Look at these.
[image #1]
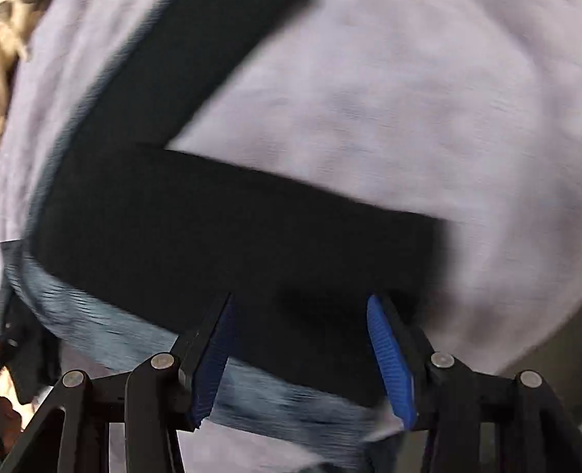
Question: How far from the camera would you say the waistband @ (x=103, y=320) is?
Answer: 7.5 inches

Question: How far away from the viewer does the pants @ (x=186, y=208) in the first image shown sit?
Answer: 7.4 inches

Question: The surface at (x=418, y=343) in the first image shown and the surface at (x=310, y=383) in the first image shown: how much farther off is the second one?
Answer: 2.8 inches

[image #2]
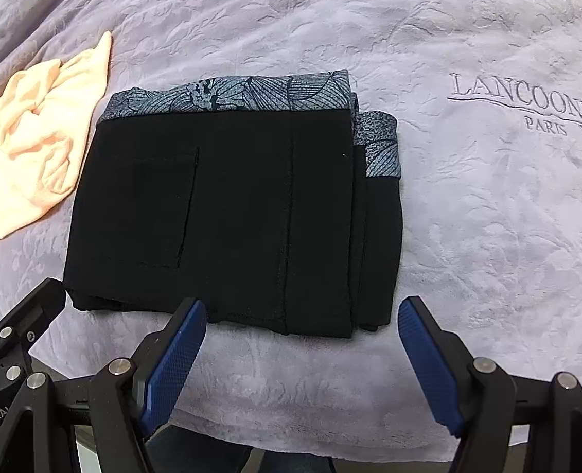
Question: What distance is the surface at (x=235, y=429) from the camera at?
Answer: 9.8 inches

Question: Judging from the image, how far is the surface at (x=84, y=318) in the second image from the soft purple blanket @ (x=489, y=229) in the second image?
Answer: 15.9 inches

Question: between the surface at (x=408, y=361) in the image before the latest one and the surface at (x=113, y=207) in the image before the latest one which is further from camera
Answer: the surface at (x=113, y=207) in the image before the latest one

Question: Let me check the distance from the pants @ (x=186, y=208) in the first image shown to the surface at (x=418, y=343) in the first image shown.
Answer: 6.1 inches

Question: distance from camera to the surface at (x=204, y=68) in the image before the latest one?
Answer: 7.6 inches

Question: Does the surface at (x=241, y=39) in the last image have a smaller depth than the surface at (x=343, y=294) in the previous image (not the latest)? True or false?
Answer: false

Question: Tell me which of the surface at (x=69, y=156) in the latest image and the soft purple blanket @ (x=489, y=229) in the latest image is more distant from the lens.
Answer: the surface at (x=69, y=156) in the latest image

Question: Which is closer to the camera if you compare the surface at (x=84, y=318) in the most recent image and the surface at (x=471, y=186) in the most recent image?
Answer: the surface at (x=471, y=186) in the most recent image

